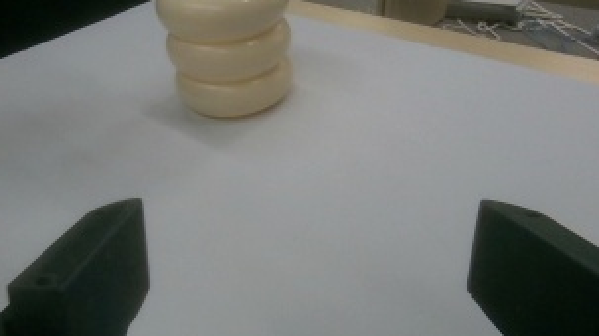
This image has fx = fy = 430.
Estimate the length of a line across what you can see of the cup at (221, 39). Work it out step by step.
Real size ≈ 9.7 cm
Opposite edges: (166, 43), (289, 36)
Size in the image = √((289 − 166)² + (43 − 36)²) = 123 px
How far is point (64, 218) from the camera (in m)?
0.28
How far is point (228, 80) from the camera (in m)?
0.33
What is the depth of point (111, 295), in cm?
8.0
